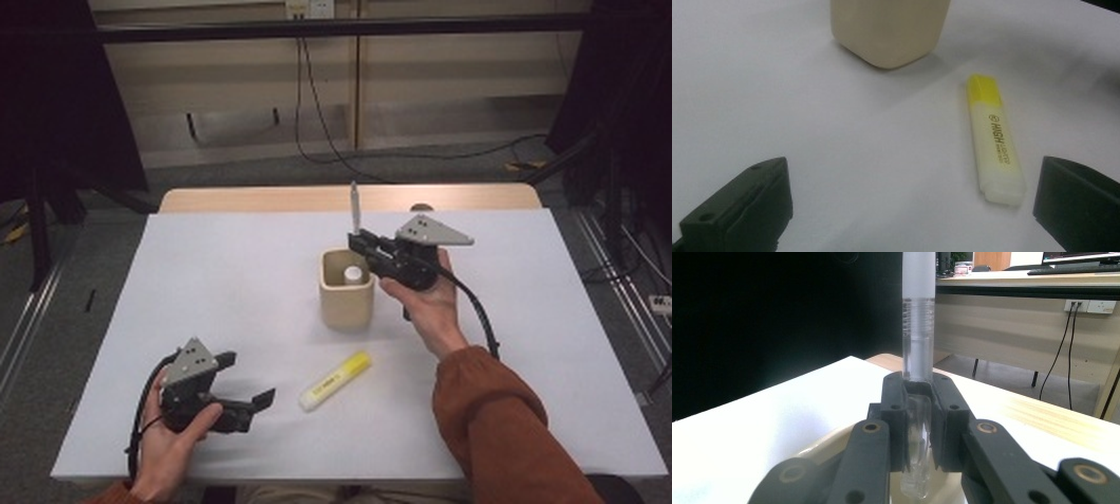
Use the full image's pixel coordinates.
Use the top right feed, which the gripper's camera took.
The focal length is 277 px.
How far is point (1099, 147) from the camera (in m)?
0.21
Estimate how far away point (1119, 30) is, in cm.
38.7
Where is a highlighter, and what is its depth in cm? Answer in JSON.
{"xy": [994, 148], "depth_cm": 16.9}
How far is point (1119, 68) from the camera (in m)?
0.31
